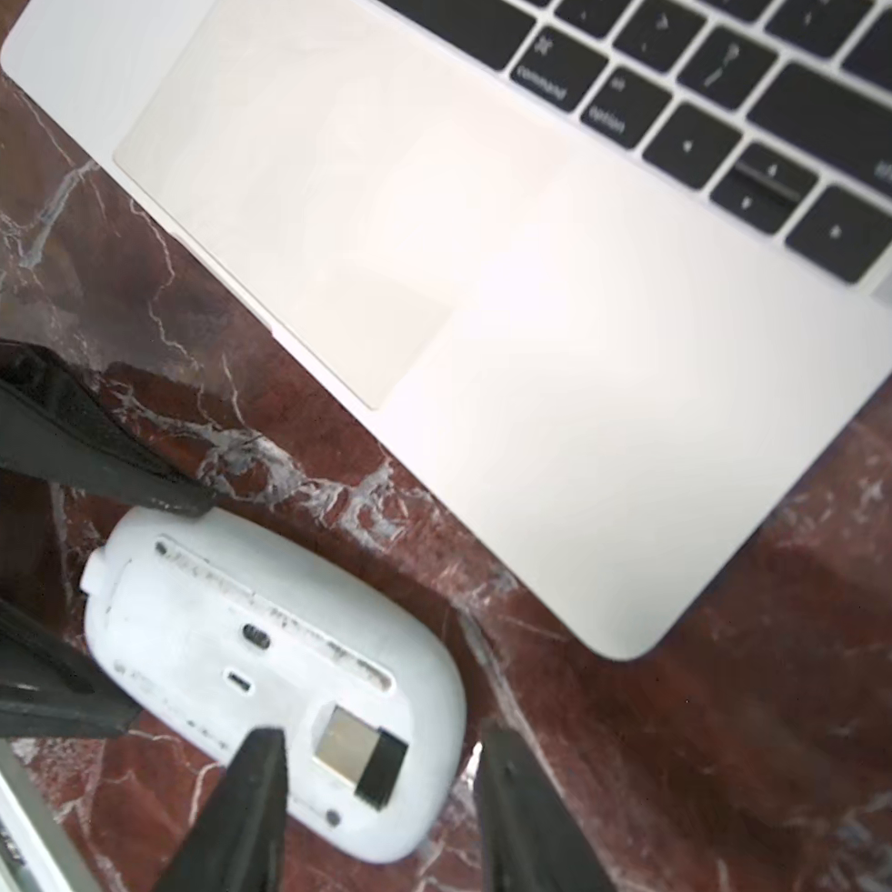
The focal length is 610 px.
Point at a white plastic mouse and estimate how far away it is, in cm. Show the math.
Position in the image: (233, 629)
Edges: (107, 540), (449, 785)
Size in pixels = √((449 - 107)² + (785 - 540)²) = 421 px
Real size ≈ 10.7 cm
Depth = focal length × real size / size in pixels = 610 × 10.7 / 421 = 15.5 cm
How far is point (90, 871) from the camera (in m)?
0.193
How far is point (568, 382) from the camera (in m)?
0.152
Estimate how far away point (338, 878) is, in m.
0.165
